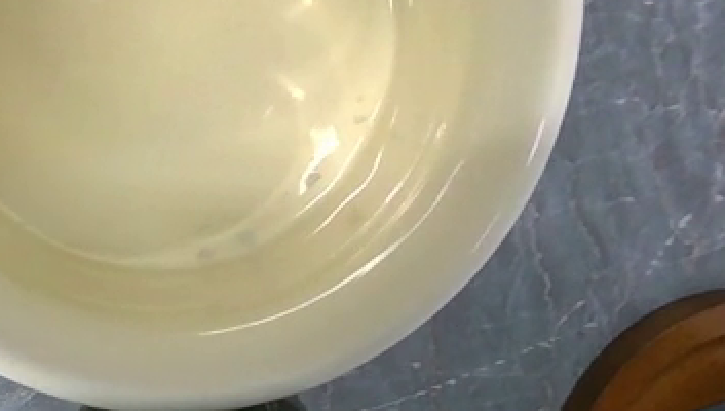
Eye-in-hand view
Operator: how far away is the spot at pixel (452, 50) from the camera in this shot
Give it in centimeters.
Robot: 11.9 centimeters.
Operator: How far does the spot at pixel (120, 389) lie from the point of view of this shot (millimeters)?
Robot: 101 millimeters.
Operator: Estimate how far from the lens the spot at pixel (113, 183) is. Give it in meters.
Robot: 0.122 meters.
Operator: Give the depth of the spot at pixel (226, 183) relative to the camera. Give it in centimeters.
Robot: 12.8 centimeters.
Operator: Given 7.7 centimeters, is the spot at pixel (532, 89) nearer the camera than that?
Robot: Nope.
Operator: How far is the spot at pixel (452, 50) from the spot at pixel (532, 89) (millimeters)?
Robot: 13 millimeters.
